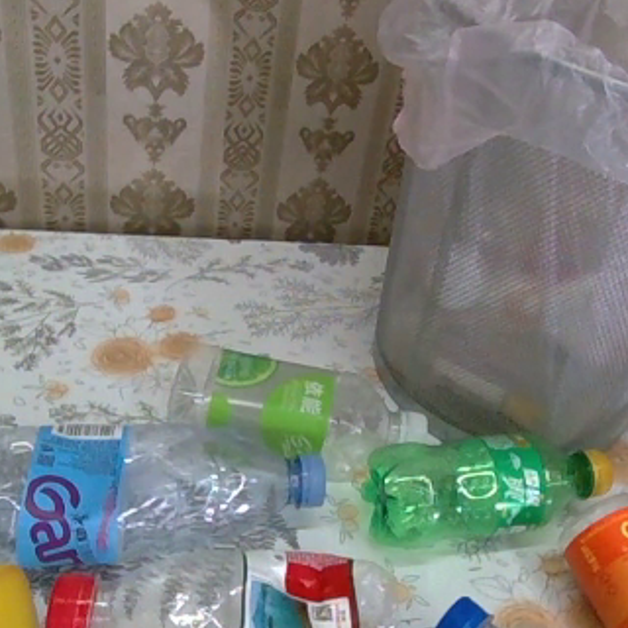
If the blue cap at x=464, y=619 were picked up and set down at the pale green label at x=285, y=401, which way would it have moved across the image: left or right?
Options: left | right
-> left
how far and which way, in camera directions (left/right, up/down, forward/back), is the pale green label at x=285, y=401 from the glossy green bottle at x=473, y=489?
Options: left 11.2 cm; down 5.0 cm; forward 1.6 cm | right 11.2 cm; up 5.0 cm; forward 1.6 cm | left 11.2 cm; up 5.0 cm; forward 1.6 cm | right 11.2 cm; down 5.0 cm; forward 1.6 cm
-> left 11.2 cm; up 5.0 cm; forward 1.6 cm
Should the blue cap at x=464, y=619 go down or up in the frame in order to reach the pale green label?
Options: down | up
-> up
